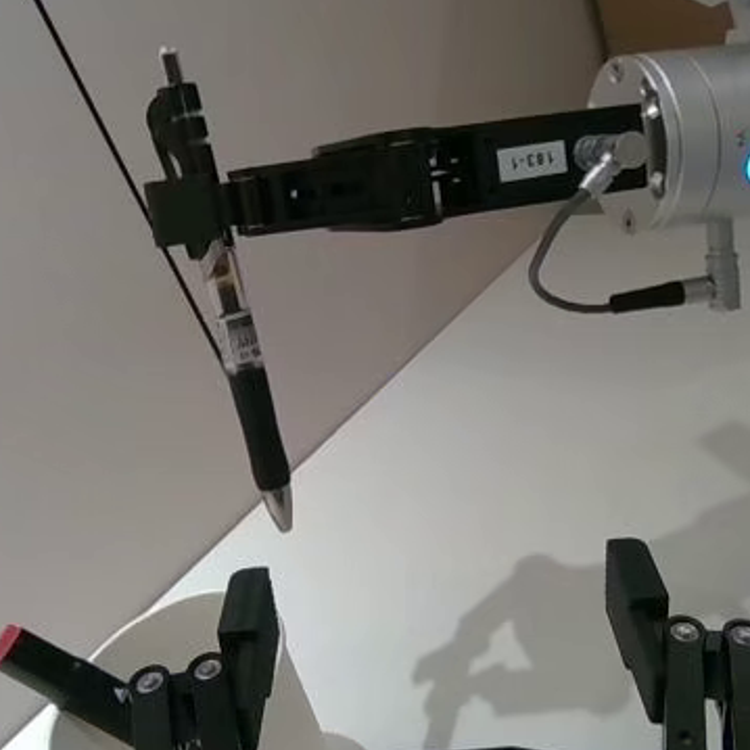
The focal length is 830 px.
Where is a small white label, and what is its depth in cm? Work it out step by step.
Position in the image: (535, 159)
Edge pixels: (497, 166), (565, 156)
Size in the image = √((565 − 497)² + (166 − 156)²) = 69 px
Real size ≈ 2.1 cm
Depth = focal length × real size ÷ size in the image = 830 × 2.1 ÷ 69 = 25.3 cm
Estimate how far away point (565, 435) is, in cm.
53.3
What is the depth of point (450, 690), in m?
0.386
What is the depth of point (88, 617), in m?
0.486
